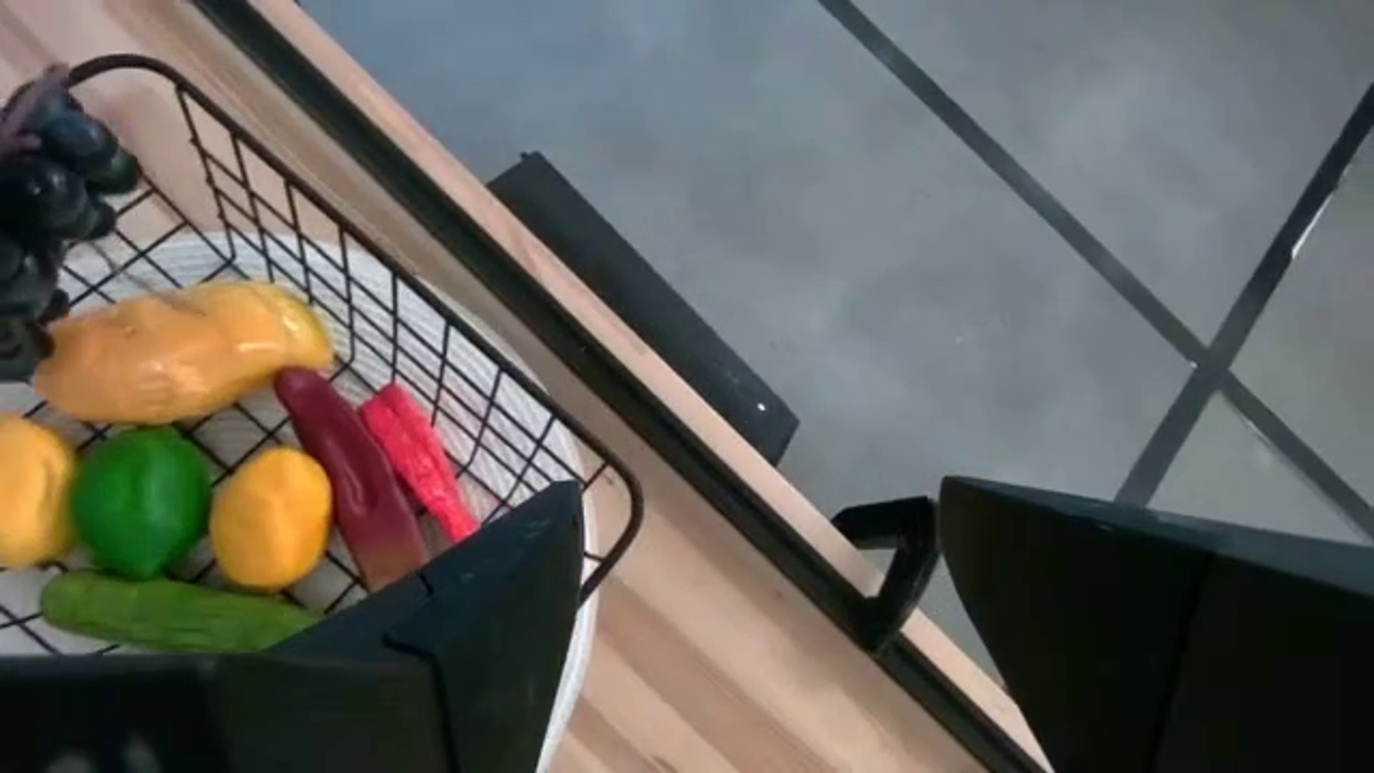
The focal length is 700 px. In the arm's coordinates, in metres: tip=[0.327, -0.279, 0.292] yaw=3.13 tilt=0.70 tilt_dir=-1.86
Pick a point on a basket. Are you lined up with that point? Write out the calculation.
Basket: pixel (488, 398)
Where the gripper would land if lowered straight down: (598, 579)
Offset right in the picture: about -0.064 m
Offset up in the picture: about 0.088 m
Picture right, in the arm's axes = (cos(yaw), sin(yaw)) = (cos(3.13), sin(3.13)) = (-1.000, 0.012)
Picture up, in the arm's axes = (-sin(yaw), cos(yaw)) = (-0.012, -1.000)
Move = offset right * picture right + offset up * picture up = -0.064 * (-1.000, 0.012) + 0.088 * (-0.012, -1.000) = (0.063, -0.089) m
Target = tip + move = (0.327, -0.279) + (0.063, -0.089) = (0.390, -0.368) m
Distance to move = sqrt(0.063^2 + (-0.089)^2) = 0.109 m
Lined up (within 0.02 m)? 0.109 >= 0.02, so no
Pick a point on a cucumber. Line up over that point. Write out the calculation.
Cucumber: pixel (164, 615)
Where the gripper would land if lowered straight down: (598, 579)
Offset right in the picture: about -0.191 m
Offset up in the picture: about -0.020 m
Picture right, in the arm's axes = (cos(yaw), sin(yaw)) = (cos(3.13), sin(3.13)) = (-1.000, 0.012)
Picture up, in the arm's axes = (-sin(yaw), cos(yaw)) = (-0.012, -1.000)
Move = offset right * picture right + offset up * picture up = -0.191 * (-1.000, 0.012) + (-0.020) * (-0.012, -1.000) = (0.191, 0.018) m
Target = tip + move = (0.327, -0.279) + (0.191, 0.018) = (0.518, -0.261) m
Distance to move = sqrt(0.191^2 + 0.018^2) = 0.192 m
Lined up to begin with (within 0.02 m)? 0.192 >= 0.02, so no
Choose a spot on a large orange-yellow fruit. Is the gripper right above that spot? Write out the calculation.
Large orange-yellow fruit: pixel (269, 516)
Where the gripper would land if lowered straight down: (598, 579)
Offset right in the picture: about -0.154 m
Offset up in the picture: about 0.023 m
Picture right, in the arm's axes = (cos(yaw), sin(yaw)) = (cos(3.13), sin(3.13)) = (-1.000, 0.012)
Picture up, in the arm's axes = (-sin(yaw), cos(yaw)) = (-0.012, -1.000)
Move = offset right * picture right + offset up * picture up = -0.154 * (-1.000, 0.012) + 0.023 * (-0.012, -1.000) = (0.154, -0.025) m
Target = tip + move = (0.327, -0.279) + (0.154, -0.025) = (0.481, -0.304) m
Distance to move = sqrt(0.154^2 + (-0.025)^2) = 0.156 m
Lined up (within 0.02 m)? 0.156 >= 0.02, so no
